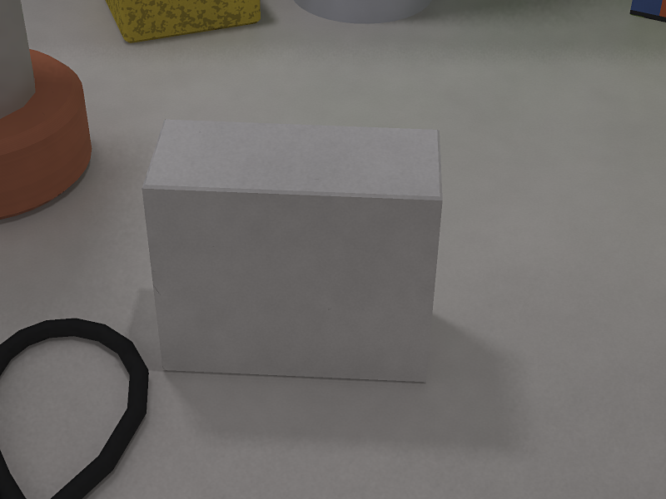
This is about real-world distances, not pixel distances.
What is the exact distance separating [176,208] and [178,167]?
0.013m

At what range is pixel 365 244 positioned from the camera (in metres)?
0.330

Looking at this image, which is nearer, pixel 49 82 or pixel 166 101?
pixel 49 82

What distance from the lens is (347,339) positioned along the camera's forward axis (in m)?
0.354

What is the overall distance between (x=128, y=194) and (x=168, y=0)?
0.133 m

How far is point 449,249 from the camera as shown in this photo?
420 millimetres

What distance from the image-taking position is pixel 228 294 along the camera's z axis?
345 mm

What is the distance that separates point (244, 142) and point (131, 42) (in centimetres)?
22.7

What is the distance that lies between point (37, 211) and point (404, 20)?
8.86 inches

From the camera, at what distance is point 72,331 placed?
37.6cm

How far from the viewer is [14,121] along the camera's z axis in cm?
42.1

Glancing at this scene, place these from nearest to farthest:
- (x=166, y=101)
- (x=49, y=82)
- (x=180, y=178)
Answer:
(x=180, y=178)
(x=49, y=82)
(x=166, y=101)

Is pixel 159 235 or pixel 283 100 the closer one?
pixel 159 235

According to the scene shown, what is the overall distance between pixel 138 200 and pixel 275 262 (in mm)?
124

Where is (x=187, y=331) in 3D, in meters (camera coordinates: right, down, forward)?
(-0.046, 0.026, 0.355)

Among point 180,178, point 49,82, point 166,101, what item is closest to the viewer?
point 180,178

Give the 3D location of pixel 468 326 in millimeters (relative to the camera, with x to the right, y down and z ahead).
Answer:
(47, 27, 387)

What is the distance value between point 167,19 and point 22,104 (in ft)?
0.432

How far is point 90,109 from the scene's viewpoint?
0.496 meters

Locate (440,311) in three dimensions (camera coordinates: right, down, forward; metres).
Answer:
(0.038, 0.022, 0.392)

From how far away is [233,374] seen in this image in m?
0.367

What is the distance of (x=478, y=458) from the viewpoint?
34.0 cm

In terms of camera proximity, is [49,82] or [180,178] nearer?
[180,178]
